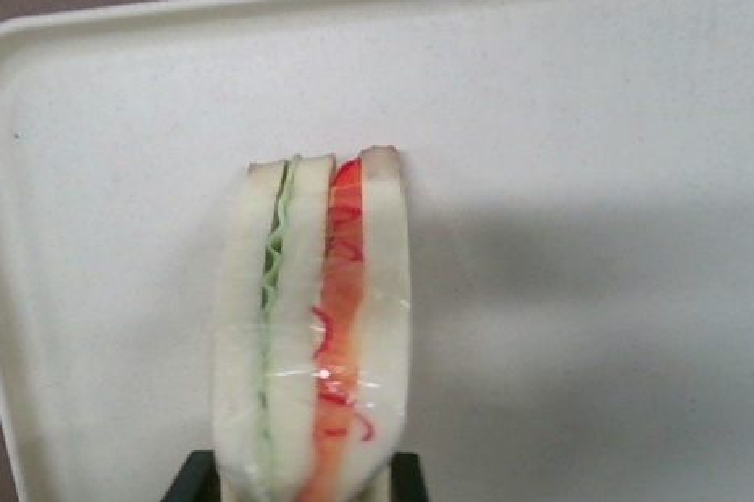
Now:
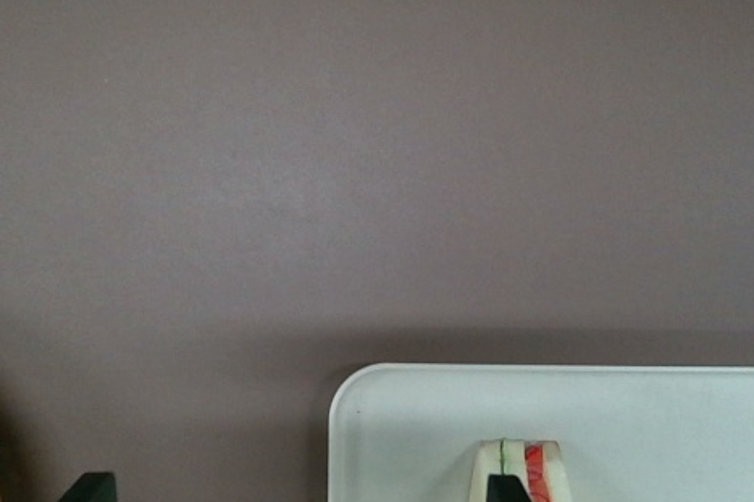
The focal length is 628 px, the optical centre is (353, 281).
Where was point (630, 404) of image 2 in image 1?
[543, 59]
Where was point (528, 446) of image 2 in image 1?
[340, 164]
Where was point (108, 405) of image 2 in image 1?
out of view
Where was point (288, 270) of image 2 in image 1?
out of view
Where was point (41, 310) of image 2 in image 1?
out of view
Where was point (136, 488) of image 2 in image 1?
out of view
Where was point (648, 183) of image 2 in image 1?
out of view
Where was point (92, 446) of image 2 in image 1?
out of view
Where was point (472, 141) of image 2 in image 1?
out of view
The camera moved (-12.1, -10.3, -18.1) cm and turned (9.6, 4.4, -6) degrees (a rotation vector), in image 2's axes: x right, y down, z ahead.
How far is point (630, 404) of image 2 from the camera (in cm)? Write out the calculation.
Match in image 1: (543, 59)
Lens distortion: small
With the camera's turn undone = (543, 59) rotated by (-9.6, -4.4, 6) degrees = (500, 192)
Shift in y = 192 - 404 = -212 px
Pixels from centre = 192 - 281 = -89 px
Depth = (focal length * move down - pixels from centre * move ahead) / shift = (628 * (-10.3) - (-89) * (-18.1)) / (-212) = (-6468.4 - 1610.9) / (-212) = -8079.3 / (-212) = 38.1 cm
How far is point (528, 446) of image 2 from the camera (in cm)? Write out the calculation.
Match in image 1: (340, 164)
Lens distortion: small
With the camera's turn undone = (340, 164) rotated by (-9.6, -4.4, 6) degrees = (299, 267)
Shift in x = 299 - 528 = -229 px
Pixels from centre = 299 - 353 = -54 px
Depth = (focal length * move right - pixels from centre * move ahead) / shift = (628 * (-12.1) - (-54) * (-18.1)) / (-229) = (-7598.8 - 977.4) / (-229) = -8576.2 / (-229) = 37.5 cm
